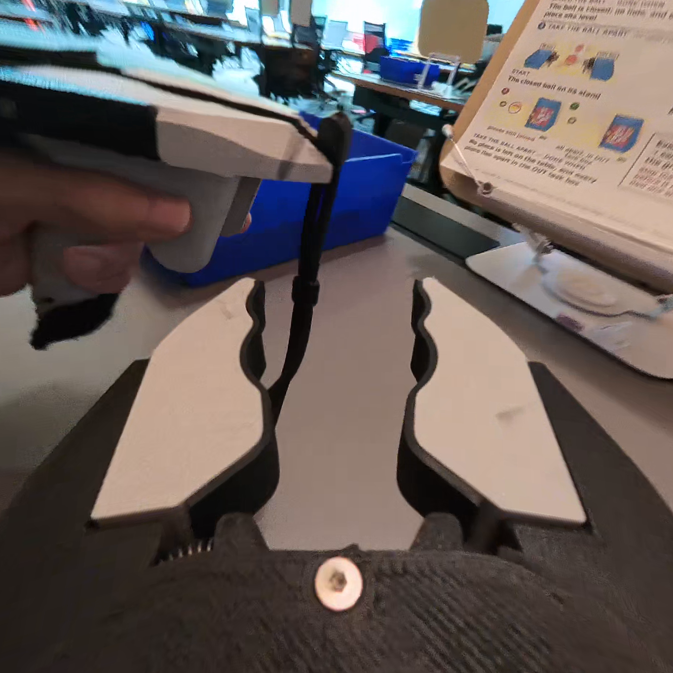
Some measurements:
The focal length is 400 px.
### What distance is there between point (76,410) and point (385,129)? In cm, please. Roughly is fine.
261 cm

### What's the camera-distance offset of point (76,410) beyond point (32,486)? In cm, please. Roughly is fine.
17 cm

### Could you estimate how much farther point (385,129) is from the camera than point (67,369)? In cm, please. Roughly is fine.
215 cm

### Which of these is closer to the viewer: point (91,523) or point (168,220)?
Point (91,523)

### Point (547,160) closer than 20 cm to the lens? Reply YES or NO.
NO

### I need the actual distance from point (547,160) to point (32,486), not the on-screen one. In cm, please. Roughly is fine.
39 cm

